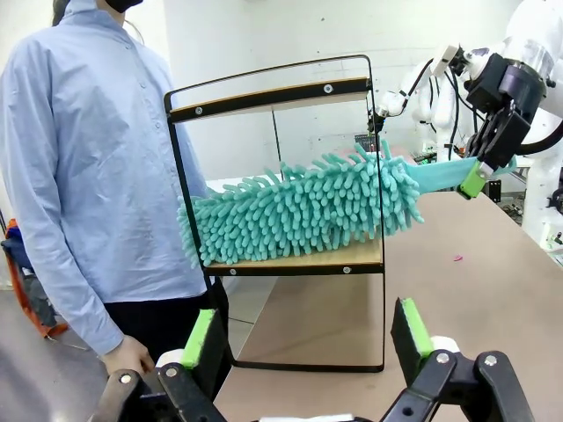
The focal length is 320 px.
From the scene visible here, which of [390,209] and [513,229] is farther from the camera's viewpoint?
[513,229]

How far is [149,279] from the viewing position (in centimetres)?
54.1

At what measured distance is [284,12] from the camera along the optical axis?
2913 millimetres

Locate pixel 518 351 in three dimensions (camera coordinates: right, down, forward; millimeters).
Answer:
(317, 170, 330)

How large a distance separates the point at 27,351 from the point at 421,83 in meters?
3.68

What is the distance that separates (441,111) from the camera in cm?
166.1

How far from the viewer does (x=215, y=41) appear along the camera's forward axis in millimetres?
2281

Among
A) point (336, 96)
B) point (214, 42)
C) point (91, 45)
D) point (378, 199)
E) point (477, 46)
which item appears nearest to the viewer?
point (336, 96)

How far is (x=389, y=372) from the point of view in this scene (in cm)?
36.3

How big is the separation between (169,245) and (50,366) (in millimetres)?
1786

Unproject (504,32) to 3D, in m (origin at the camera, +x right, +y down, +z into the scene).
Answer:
(2.408, -2.157, 2.446)

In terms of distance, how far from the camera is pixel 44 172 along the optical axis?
0.38 meters

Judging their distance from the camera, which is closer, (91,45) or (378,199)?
(378,199)

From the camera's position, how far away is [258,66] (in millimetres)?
3178

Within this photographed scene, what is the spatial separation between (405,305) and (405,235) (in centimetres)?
65.4

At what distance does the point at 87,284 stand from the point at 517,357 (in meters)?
0.65

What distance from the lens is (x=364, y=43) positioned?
2.90m

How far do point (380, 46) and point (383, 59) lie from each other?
150 millimetres

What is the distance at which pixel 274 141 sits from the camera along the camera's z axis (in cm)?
363.2

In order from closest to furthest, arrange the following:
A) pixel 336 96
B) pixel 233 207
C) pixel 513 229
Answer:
pixel 336 96 < pixel 233 207 < pixel 513 229

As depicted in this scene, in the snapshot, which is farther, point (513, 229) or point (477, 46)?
point (477, 46)

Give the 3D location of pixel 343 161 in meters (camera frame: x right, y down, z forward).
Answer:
(0.055, -0.064, 0.302)

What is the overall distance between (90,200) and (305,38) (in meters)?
3.25
